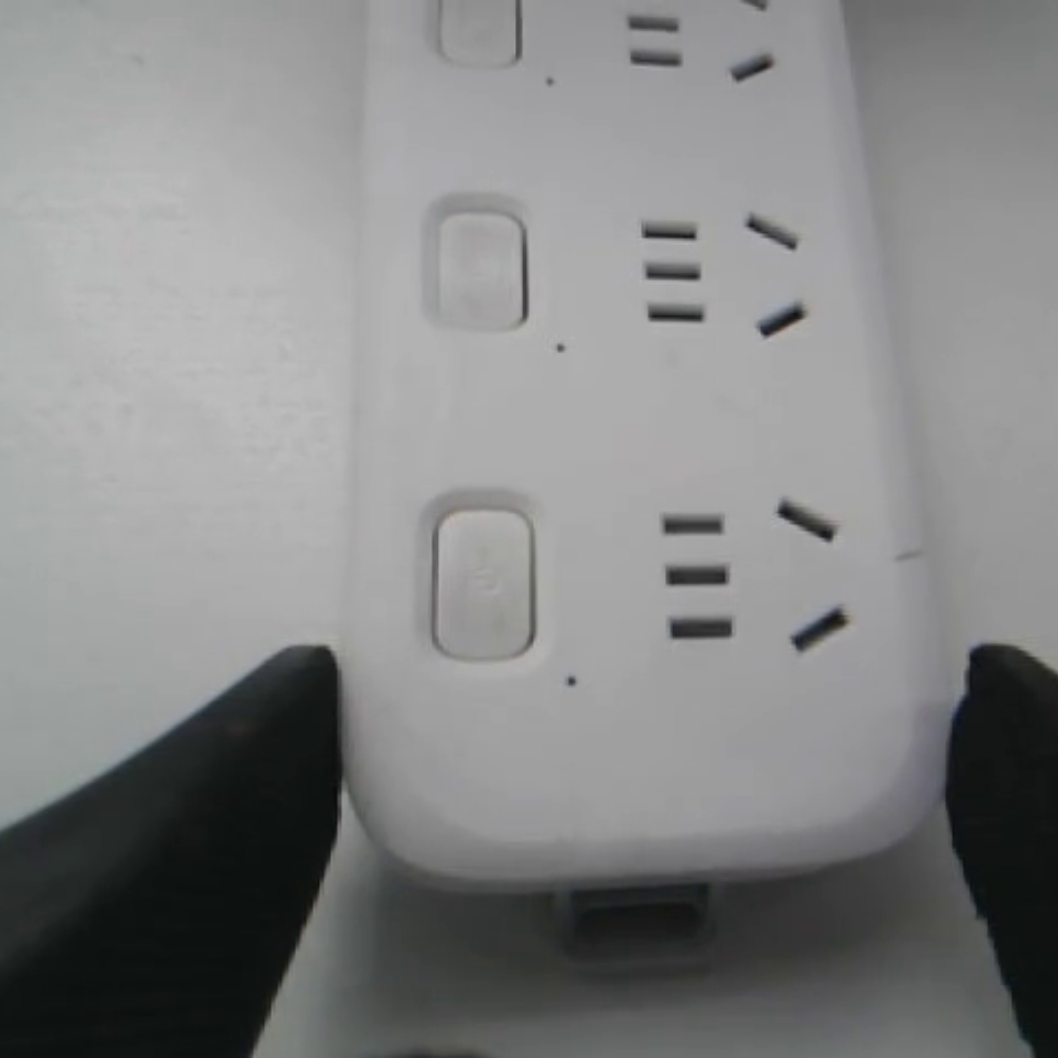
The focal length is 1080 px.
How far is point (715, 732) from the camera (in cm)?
11.6
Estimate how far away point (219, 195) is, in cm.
17.2
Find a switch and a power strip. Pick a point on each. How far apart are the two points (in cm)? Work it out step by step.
Switch: pixel (483, 607), depth ~ 11.8 cm
Power strip: pixel (640, 640), depth ~ 11.8 cm
Offset across the image ~ 1.7 cm
Depth offset = 11.8 - 11.8 = 0.0 cm
Straight-line distance = sqrt(offset across the image**2 + depth offset**2) = sqrt(1.7**2 + 0.0**2) = 1.7 cm
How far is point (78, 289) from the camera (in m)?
0.163
